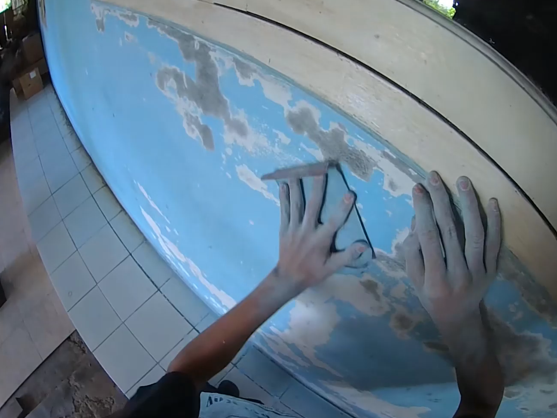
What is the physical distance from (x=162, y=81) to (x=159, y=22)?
0.353ft

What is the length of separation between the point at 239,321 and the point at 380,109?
1.017 feet

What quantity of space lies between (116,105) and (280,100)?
62.4 cm

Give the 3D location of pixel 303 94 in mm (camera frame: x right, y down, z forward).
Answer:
(22, -108, 232)

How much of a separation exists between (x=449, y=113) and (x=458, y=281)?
133mm

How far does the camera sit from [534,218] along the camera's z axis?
0.138 metres

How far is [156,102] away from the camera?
1.415 ft

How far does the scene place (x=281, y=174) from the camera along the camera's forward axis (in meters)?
0.300

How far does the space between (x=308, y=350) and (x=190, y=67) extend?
0.754 m

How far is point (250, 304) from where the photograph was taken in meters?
0.343

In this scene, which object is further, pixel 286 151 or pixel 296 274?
pixel 296 274

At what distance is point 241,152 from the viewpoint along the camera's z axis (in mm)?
350

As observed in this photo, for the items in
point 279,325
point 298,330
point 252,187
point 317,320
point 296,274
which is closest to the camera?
point 296,274

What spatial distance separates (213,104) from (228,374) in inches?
53.11

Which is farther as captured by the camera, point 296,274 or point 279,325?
point 279,325

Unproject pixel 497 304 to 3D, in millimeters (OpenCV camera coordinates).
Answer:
(236, 106, 199)

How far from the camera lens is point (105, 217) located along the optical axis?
1.562m

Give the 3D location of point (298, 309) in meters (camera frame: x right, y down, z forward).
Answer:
(0.042, 0.221, 0.549)

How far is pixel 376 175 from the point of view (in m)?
0.230

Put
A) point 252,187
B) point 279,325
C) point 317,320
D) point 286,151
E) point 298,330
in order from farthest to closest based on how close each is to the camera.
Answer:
1. point 279,325
2. point 298,330
3. point 317,320
4. point 252,187
5. point 286,151

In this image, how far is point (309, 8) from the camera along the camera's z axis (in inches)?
6.75

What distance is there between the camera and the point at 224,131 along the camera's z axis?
0.348 metres
